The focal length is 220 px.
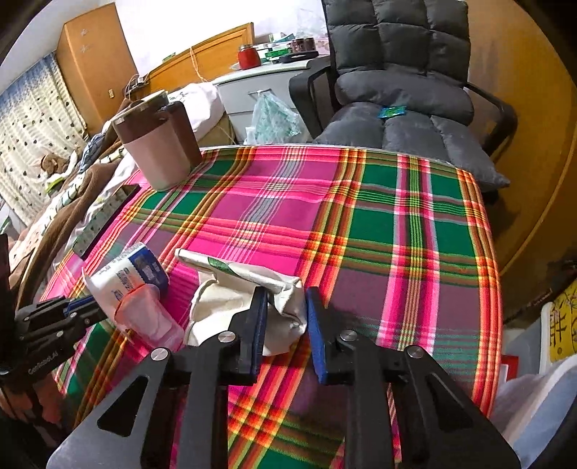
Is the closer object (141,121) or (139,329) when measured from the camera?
(139,329)

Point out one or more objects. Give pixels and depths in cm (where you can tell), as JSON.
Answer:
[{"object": "crumpled paper bag", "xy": [245, 299]}, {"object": "clear plastic lid", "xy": [152, 318]}, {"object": "padded grey chair", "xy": [400, 87], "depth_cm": 42.5}]

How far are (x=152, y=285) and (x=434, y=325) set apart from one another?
7.96 inches

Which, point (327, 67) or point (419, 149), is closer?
point (419, 149)

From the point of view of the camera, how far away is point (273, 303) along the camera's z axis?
0.111 metres

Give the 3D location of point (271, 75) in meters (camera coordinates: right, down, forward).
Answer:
(-0.040, -0.539, 0.589)

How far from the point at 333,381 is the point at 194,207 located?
9.15 inches

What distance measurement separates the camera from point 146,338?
0.133 metres

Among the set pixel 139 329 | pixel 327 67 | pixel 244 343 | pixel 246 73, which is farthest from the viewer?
pixel 246 73

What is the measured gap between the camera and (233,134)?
875 millimetres

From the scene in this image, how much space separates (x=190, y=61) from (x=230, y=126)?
30.26 inches

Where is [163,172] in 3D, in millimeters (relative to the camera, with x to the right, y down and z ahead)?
(-165, -92, 266)

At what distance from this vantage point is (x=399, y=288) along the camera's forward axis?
134 millimetres

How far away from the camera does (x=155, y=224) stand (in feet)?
0.790

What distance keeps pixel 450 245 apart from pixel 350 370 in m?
0.144

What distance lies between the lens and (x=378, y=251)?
156mm

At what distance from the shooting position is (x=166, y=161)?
0.259 m

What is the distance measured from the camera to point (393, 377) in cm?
6.2
